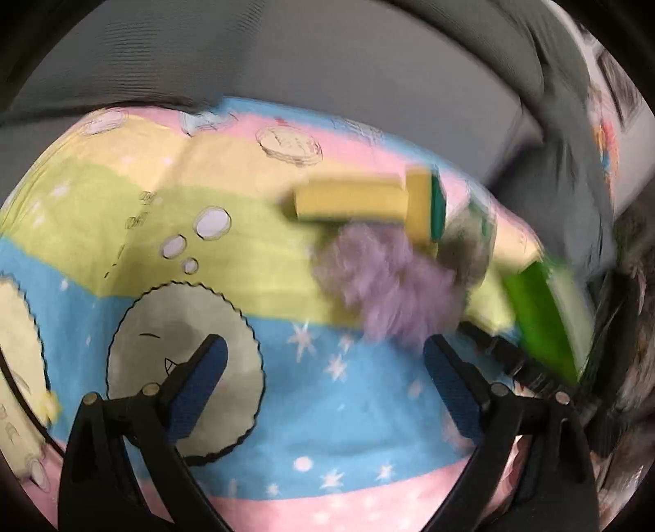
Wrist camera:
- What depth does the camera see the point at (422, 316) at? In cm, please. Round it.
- 18 centimeters
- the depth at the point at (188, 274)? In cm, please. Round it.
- 17 centimeters
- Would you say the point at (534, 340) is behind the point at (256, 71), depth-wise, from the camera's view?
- no
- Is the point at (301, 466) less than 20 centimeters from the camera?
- yes
